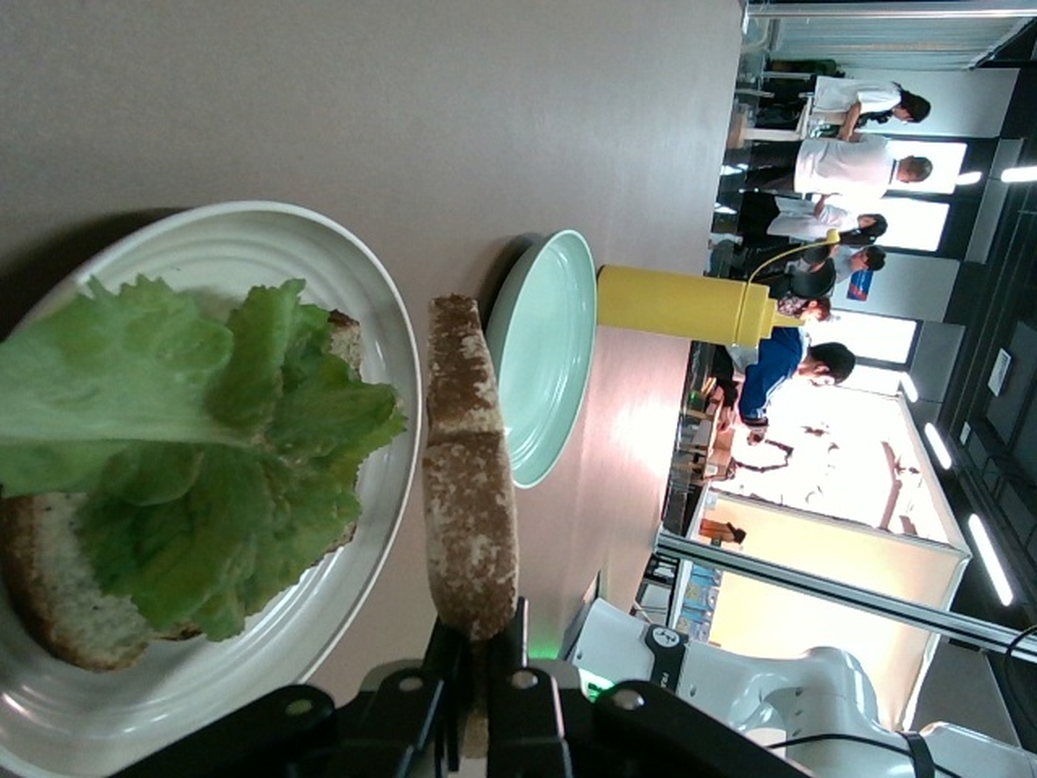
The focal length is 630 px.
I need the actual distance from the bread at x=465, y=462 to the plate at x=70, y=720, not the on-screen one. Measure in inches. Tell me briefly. Estimated: 6.1 inches.
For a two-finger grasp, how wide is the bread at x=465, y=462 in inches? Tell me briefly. About 0.7 inches, judging by the image.
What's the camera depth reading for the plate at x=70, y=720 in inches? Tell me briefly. The camera is 7.3 inches from the plate at x=70, y=720.
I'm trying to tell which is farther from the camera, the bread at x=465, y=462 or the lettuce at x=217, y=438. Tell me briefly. The lettuce, it's more distant.
